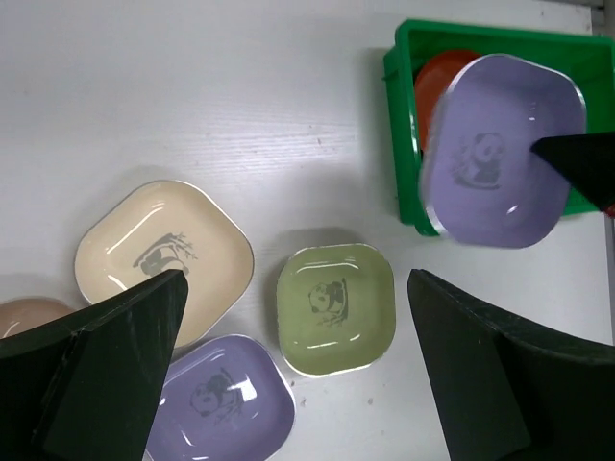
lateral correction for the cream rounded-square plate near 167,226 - left
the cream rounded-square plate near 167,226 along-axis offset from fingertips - 6.6 in
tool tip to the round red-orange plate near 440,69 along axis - 15.4 in
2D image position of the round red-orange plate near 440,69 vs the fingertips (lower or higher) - higher
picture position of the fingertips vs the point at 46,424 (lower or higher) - higher
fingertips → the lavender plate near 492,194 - 9.7 in
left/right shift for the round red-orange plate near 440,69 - right: 6.9 in
